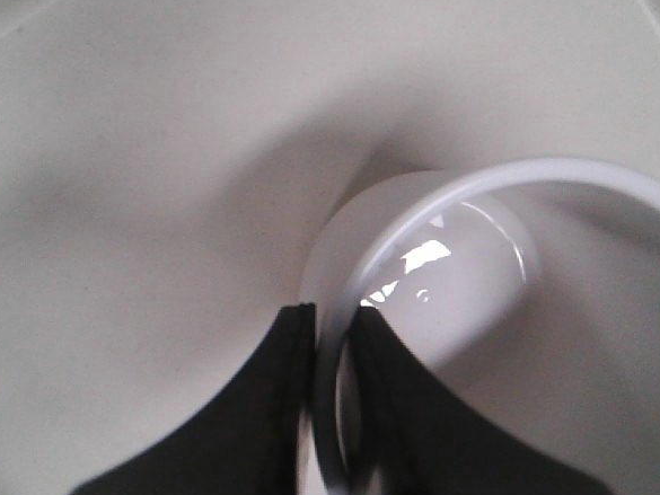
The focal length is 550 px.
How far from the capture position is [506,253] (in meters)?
0.189

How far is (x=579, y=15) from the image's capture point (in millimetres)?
204

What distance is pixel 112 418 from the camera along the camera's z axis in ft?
0.596

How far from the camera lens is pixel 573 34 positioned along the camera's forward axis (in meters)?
0.204

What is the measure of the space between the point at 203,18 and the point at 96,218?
0.073 m

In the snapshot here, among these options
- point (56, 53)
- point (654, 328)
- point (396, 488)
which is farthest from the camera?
point (56, 53)

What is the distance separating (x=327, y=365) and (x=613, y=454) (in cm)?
9.3

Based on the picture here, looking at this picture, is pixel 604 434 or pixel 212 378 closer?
pixel 604 434

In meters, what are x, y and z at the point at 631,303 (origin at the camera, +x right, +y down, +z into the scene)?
(0.083, 0.015, 0.155)

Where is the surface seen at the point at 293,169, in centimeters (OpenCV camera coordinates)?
(-1.2, -2.7, 18.7)

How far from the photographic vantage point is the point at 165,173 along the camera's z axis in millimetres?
179

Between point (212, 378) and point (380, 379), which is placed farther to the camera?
point (212, 378)

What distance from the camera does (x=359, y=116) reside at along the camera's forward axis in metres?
0.190

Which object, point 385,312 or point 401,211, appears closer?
point 401,211

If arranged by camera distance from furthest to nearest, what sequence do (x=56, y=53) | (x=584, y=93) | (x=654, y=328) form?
(x=584, y=93), (x=56, y=53), (x=654, y=328)

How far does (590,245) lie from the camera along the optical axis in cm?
15.9

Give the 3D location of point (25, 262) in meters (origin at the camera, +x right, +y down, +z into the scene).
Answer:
(-0.094, 0.004, 0.173)

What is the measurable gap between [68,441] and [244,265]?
7.7 cm

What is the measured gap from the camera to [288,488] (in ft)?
0.250

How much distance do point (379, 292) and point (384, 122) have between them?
0.059 m

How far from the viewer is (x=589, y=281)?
0.547 ft

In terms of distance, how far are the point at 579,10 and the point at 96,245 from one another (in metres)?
0.191

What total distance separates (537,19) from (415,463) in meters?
0.186
